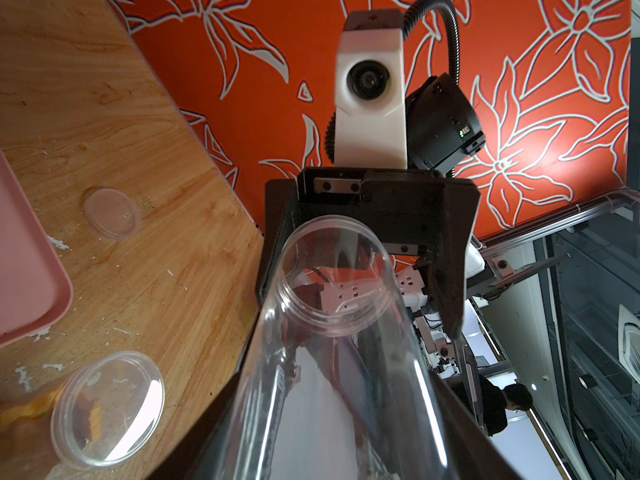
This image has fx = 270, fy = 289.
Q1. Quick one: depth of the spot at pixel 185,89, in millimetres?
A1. The distance between the lens and the spot at pixel 185,89 is 648 mm.

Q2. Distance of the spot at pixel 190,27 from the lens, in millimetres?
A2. The z-distance from the camera to the spot at pixel 190,27 is 587 mm.

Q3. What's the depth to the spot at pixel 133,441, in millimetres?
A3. In this image, the depth of the spot at pixel 133,441 is roughly 194 mm.

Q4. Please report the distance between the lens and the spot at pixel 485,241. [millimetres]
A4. By my estimate, the spot at pixel 485,241 is 789 mm from the camera.

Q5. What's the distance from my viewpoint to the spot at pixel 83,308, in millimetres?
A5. The spot at pixel 83,308 sits 303 mm from the camera.

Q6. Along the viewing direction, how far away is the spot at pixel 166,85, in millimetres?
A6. The range from the camera to the spot at pixel 166,85 is 645 mm.

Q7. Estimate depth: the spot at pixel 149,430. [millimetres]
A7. The camera sees the spot at pixel 149,430 at a depth of 205 mm.

